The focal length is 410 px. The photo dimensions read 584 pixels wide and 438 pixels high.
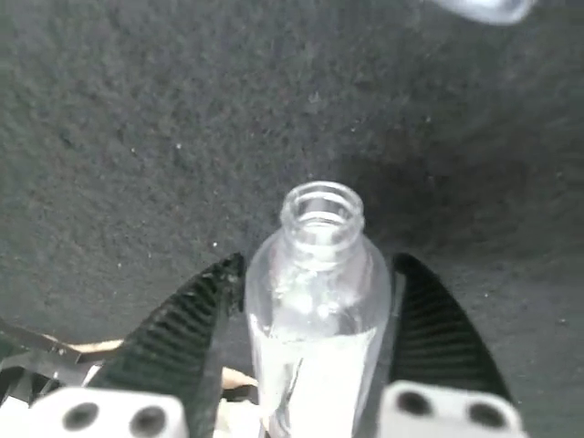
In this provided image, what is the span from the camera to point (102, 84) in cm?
11.1

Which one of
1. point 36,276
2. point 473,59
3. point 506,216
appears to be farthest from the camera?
point 36,276

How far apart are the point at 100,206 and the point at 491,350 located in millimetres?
155

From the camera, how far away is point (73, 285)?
0.581ft

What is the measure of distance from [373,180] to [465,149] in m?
0.025

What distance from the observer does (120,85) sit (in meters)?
0.110

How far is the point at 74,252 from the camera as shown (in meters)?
0.161

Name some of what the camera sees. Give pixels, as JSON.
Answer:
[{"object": "clear uncapped plastic bottle", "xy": [315, 309]}]

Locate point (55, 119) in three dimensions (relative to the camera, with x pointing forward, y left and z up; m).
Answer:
(0.121, 0.067, 0.028)

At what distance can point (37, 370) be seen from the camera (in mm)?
251

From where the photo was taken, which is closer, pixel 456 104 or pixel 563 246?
pixel 456 104

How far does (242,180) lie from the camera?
12.5 cm

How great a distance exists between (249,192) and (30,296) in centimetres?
12.9

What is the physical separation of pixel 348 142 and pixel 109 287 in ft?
0.400

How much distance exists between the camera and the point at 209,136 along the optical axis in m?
0.116

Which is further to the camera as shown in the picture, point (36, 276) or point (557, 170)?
point (36, 276)

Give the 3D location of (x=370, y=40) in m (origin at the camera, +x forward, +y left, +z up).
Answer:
(0.093, -0.019, 0.039)

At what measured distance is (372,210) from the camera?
0.411 ft
